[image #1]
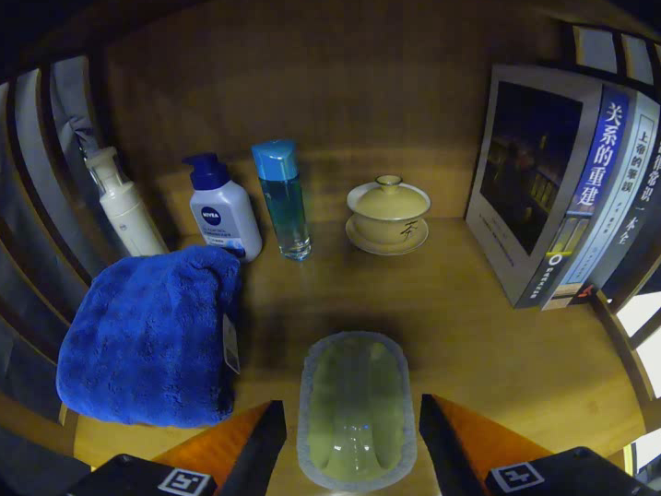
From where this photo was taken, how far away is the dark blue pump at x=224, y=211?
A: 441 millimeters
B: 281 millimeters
B
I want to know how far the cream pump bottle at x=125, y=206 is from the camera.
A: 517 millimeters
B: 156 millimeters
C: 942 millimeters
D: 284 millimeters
D
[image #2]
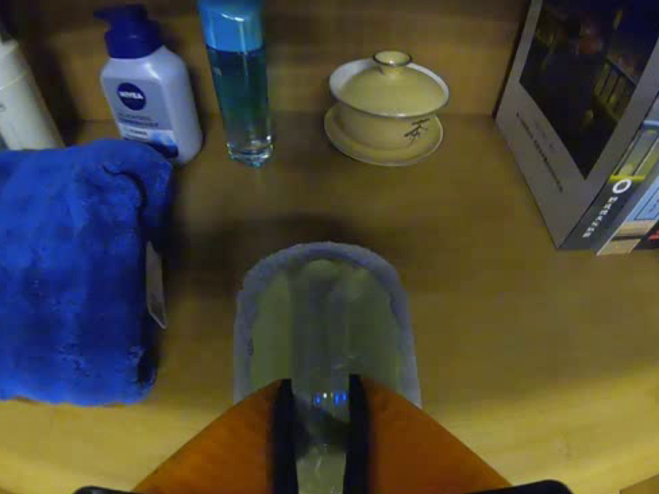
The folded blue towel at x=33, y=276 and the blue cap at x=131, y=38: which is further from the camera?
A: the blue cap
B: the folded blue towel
A
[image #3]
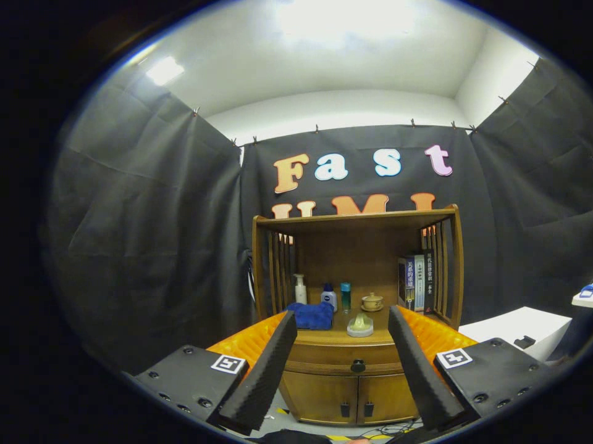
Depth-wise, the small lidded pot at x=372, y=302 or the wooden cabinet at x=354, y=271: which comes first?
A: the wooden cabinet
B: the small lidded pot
B
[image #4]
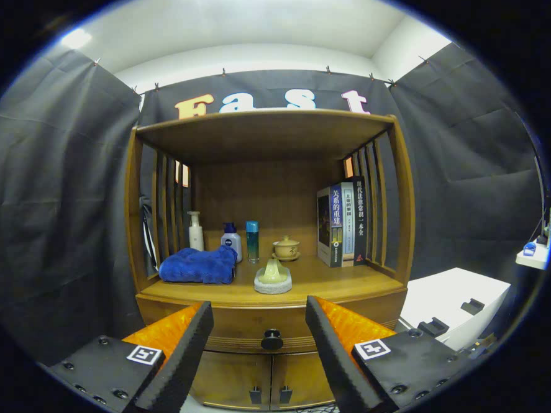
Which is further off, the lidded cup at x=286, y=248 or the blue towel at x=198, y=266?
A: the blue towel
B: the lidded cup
B
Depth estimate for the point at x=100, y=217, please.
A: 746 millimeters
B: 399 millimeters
A
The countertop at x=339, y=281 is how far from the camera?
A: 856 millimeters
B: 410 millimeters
B
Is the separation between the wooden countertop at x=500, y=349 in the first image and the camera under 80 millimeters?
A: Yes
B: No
B
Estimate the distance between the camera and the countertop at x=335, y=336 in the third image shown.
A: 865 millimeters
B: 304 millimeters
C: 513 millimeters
C
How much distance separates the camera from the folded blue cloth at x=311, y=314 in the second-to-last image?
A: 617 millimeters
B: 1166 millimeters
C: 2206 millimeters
A
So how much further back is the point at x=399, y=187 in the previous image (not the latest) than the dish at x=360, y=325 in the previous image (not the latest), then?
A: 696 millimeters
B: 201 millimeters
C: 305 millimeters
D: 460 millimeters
A
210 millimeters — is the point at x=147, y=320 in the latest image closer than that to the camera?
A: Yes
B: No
B
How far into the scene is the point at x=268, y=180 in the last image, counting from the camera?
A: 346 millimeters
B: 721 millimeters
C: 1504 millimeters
B
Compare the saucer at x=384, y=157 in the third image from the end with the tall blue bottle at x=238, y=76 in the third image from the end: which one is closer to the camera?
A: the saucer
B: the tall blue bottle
B
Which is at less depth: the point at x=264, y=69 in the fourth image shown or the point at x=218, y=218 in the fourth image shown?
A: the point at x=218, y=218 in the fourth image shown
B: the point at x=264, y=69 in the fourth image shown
A
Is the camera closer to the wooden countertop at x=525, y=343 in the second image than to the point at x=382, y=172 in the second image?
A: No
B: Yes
B
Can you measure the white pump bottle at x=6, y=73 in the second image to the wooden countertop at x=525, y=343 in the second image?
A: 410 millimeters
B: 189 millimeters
A
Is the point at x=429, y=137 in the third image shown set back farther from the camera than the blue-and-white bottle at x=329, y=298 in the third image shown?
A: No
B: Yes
B
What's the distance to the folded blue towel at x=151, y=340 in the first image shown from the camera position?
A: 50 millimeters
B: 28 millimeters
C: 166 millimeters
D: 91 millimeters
C
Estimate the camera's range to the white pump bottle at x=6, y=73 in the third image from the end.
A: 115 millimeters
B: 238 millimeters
B
